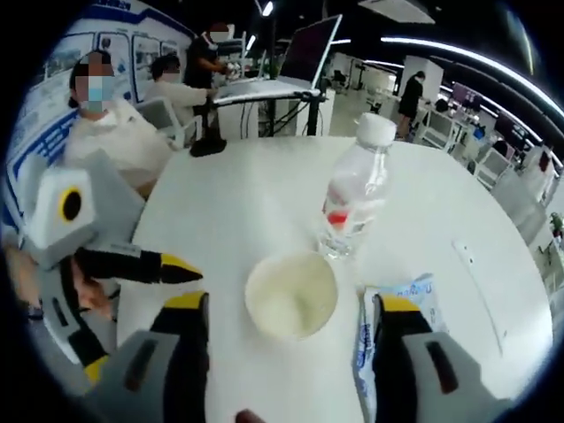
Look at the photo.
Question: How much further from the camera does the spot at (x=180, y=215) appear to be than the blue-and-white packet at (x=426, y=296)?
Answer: 12.0 centimetres

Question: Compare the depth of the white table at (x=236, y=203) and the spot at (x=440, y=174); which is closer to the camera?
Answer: the white table at (x=236, y=203)

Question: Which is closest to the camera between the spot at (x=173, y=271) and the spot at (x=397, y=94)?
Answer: the spot at (x=173, y=271)

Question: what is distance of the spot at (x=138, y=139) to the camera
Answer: 52.9 centimetres

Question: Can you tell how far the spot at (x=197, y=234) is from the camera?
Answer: 25.6 centimetres

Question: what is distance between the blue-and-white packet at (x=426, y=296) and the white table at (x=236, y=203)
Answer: 31.9 centimetres

